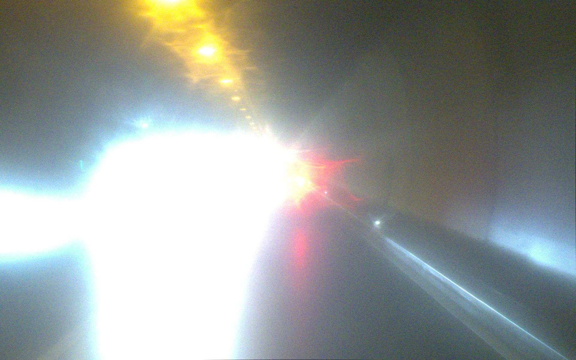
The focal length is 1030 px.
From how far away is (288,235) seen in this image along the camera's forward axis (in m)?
26.4

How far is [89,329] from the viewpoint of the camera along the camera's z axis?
9.21 metres

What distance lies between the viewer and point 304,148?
2641cm

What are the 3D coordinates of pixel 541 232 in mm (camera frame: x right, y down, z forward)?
(3370, 727, 13533)

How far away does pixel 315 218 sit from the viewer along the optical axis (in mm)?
26471

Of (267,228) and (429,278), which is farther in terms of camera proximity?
(267,228)

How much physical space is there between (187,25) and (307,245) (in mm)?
6334

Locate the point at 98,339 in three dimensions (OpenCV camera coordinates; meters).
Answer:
(-1.57, 1.36, 8.65)

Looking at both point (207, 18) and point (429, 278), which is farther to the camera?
point (207, 18)

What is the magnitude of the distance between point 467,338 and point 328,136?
17.4 metres

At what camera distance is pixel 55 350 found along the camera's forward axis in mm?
7836

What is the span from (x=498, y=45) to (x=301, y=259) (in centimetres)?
1082

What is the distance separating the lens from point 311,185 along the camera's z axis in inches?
1038

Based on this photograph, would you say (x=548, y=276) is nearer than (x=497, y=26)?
Yes

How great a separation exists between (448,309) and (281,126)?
16.1 m

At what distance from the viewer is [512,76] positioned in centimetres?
1567

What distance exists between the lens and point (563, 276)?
12.0 m

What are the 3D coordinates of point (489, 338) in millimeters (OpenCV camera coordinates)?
(1749, 1386, 8855)

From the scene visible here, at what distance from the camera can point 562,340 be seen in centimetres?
789

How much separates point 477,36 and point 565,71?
15.3ft

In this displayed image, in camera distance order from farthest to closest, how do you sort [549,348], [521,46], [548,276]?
[521,46]
[548,276]
[549,348]

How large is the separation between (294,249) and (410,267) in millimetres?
11724

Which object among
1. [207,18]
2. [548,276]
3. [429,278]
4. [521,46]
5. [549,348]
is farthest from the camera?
[207,18]
